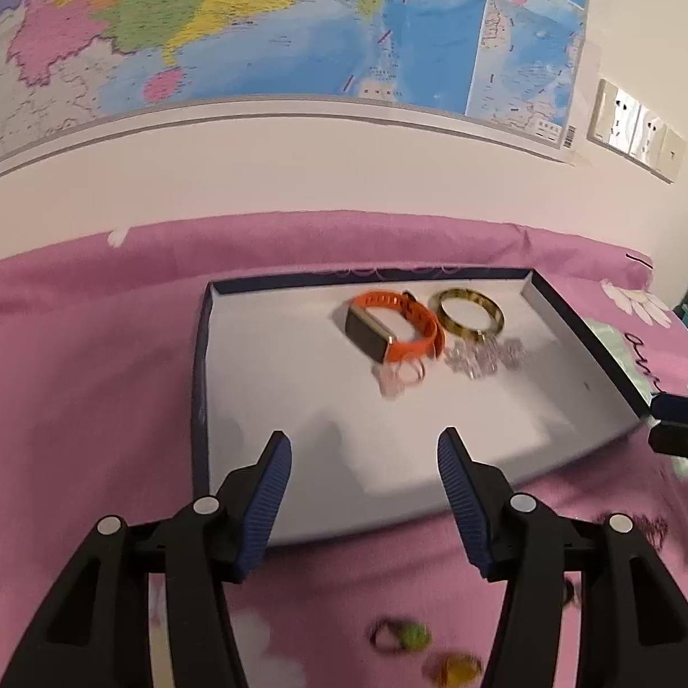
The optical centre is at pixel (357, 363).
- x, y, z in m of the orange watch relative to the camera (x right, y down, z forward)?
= (0.001, -0.013, 0.230)
